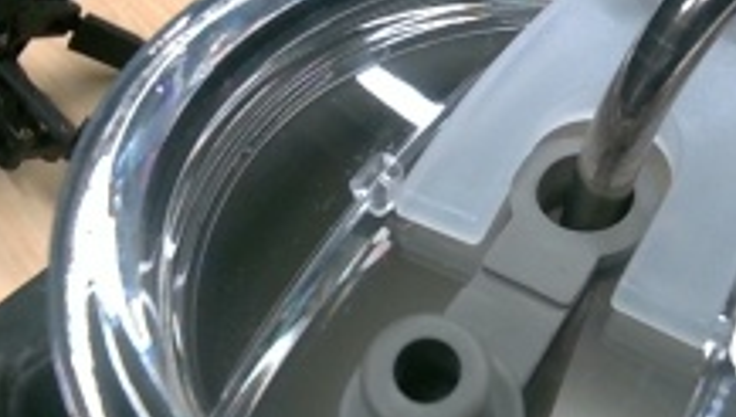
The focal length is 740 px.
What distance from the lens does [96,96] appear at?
0.456 metres

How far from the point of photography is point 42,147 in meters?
0.369

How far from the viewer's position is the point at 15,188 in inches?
16.21

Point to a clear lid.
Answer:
(693, 245)

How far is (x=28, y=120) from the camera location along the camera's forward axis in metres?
0.365

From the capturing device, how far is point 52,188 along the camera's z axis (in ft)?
1.345

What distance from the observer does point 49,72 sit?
18.76 inches

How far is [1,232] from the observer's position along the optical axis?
39.1cm
